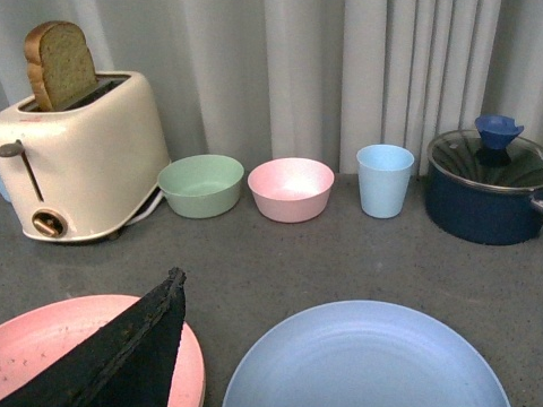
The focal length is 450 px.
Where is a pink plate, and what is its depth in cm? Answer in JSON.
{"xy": [9, 354], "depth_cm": 39.0}
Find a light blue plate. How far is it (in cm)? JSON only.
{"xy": [348, 377], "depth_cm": 39.2}
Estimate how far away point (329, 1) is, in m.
0.613
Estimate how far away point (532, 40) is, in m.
0.615
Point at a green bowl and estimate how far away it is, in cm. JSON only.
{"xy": [203, 196], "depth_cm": 58.3}
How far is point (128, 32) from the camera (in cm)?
63.2
